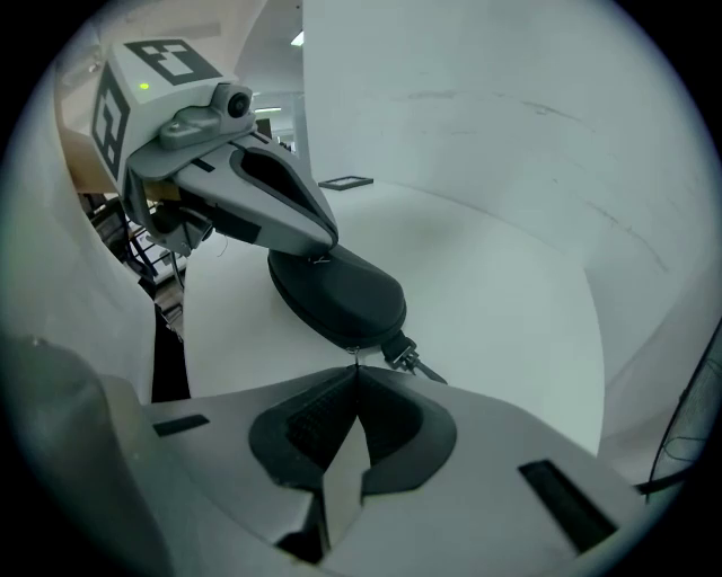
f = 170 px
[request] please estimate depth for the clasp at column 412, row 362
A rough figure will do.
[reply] About 12 cm from the camera.
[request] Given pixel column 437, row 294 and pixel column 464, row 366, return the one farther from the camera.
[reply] Pixel column 437, row 294 lies farther out.
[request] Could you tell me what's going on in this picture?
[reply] Two grey robotic grippers are at a dark zippered case with a strap clip, over a white table with a pale curved wall behind it.
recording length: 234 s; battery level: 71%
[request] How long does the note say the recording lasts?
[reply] 234 seconds
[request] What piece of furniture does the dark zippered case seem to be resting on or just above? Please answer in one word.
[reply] Table
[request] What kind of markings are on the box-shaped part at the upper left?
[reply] It has black-and-white square patterns that look like tracking markers.
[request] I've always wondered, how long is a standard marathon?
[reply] A standard marathon is about 42.2 kilometres, or 26.2 miles, long.
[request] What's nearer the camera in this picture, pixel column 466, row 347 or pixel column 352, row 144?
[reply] It's pixel column 466, row 347.
